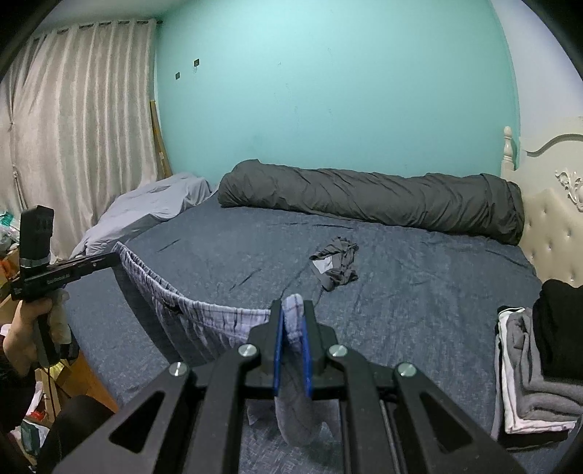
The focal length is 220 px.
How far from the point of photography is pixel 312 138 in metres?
1.249

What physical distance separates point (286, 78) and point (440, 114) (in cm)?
93.9

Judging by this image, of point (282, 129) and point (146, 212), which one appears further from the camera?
point (282, 129)

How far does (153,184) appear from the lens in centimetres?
158.1

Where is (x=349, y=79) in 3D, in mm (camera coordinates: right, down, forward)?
(330, -972, 974)

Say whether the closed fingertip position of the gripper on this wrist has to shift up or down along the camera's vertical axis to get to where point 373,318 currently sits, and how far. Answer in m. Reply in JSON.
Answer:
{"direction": "down", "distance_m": 0.142}

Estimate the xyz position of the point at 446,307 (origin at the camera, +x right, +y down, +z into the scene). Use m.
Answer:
(0.447, 0.164, 0.517)

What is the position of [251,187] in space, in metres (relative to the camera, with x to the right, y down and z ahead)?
(-0.225, -0.363, 1.238)

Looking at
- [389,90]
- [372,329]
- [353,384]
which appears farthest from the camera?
[389,90]

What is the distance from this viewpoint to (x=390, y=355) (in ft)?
1.436

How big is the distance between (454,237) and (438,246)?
137 millimetres

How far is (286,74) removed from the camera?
109.5 centimetres

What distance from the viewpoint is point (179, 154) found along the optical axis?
1.776 meters

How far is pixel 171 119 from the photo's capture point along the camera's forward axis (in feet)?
5.344

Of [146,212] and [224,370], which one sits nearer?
[224,370]

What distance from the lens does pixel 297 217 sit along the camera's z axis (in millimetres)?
1119

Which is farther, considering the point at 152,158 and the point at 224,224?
the point at 152,158

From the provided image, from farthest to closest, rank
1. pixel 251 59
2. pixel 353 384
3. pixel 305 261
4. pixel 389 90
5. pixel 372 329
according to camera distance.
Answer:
1. pixel 251 59
2. pixel 389 90
3. pixel 305 261
4. pixel 372 329
5. pixel 353 384

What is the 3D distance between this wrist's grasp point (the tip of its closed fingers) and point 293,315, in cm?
1.6

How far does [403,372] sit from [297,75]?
1.512 meters

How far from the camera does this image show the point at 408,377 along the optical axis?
6.0 centimetres

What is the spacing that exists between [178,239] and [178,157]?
4.024 feet

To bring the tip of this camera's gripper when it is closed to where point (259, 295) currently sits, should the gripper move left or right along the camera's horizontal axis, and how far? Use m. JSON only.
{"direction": "left", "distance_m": 0.096}

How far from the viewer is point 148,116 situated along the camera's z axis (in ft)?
4.958

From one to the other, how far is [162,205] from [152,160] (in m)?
0.772

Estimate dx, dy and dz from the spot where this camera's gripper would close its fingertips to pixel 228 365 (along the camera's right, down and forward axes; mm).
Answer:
(-23, 3, -60)

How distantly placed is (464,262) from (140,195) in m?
2.000
